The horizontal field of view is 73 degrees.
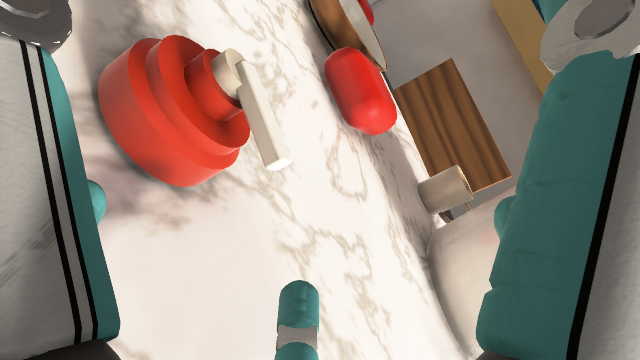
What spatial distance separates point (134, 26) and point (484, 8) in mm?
3411

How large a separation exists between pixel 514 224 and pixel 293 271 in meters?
0.302

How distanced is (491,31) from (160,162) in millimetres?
3414

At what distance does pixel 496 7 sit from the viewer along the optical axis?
305.5 cm

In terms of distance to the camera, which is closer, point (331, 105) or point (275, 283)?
point (275, 283)

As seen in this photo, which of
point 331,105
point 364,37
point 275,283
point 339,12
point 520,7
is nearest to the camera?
point 275,283

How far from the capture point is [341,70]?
63.4cm

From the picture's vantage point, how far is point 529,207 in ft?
0.164

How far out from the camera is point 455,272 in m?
0.656

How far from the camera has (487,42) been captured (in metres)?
3.190

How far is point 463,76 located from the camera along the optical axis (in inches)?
128.00

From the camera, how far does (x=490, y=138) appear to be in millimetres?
1513

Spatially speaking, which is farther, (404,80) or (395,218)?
(404,80)

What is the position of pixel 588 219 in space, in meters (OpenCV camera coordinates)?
(0.028, 0.004, 0.045)

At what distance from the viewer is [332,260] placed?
0.412 metres

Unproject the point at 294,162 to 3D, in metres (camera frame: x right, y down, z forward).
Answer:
(-0.026, -0.018, 0.436)

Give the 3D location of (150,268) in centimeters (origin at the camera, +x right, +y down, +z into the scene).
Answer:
(-8.7, 4.6, 22.3)

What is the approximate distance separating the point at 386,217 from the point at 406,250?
61mm

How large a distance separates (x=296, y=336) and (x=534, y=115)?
10.763ft

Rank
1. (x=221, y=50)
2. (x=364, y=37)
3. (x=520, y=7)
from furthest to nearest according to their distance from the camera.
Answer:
(x=520, y=7) > (x=364, y=37) > (x=221, y=50)

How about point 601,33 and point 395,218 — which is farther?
point 395,218

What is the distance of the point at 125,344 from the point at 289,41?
490 mm

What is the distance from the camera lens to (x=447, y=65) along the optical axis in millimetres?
1586
